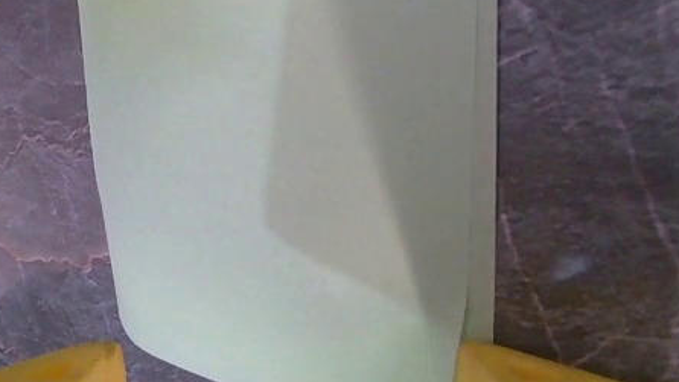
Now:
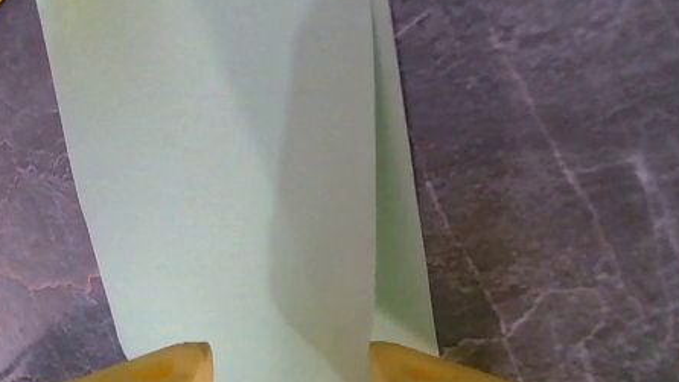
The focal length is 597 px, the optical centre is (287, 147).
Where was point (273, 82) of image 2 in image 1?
[344, 92]
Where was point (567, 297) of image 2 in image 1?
[635, 345]
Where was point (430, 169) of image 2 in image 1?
[507, 202]
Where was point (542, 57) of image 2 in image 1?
[653, 111]
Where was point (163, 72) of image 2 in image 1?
[216, 62]
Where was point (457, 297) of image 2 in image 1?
[515, 330]
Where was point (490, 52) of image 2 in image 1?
[597, 98]
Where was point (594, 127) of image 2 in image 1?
out of view
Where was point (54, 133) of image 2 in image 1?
[72, 105]
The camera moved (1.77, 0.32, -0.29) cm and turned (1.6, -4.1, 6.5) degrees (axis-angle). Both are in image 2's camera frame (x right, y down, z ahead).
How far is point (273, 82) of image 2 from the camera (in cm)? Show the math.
Match in image 1: (344, 92)
Lens distortion: small
With the camera's turn undone = (344, 92) rotated by (-1.6, 4.1, -6.5) degrees = (381, 100)
Disparity in x = 381 − 273 = 108 px
Pixels from centre = 381 − 287 = 94 px
Depth = (focal length × move right − pixels from centre × move ahead) / disparity = (597 × 1.77 − 94 × (-0.29)) / 108 = (1056.69 − (-27.26)) / 108 = 1083.95 / 108 = 10.0 cm
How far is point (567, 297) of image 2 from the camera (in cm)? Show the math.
Match in image 1: (635, 345)
Lens distortion: small
With the camera's turn undone = (635, 345) rotated by (-1.6, 4.1, -6.5) degrees = (721, 328)
Disparity in x = 721 − 567 = 154 px
Pixels from centre = 721 − 287 = 434 px
Depth = (focal length × move right − pixels from centre × move ahead) / disparity = (597 × 1.77 − 434 × (-0.29)) / 154 = (1056.69 − (-125.86)) / 154 = 1182.55 / 154 = 7.7 cm
